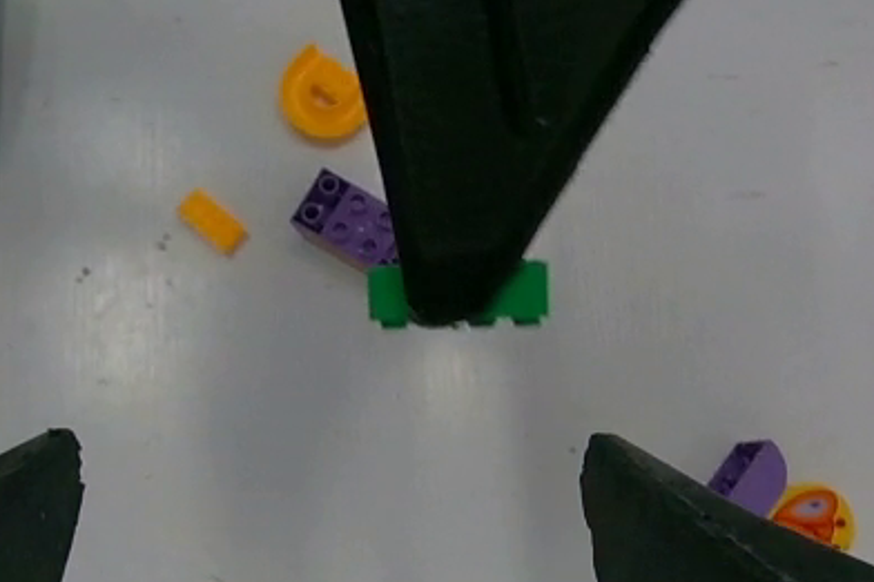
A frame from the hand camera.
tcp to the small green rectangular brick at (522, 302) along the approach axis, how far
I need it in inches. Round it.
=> 1 in
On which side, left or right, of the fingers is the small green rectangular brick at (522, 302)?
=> right
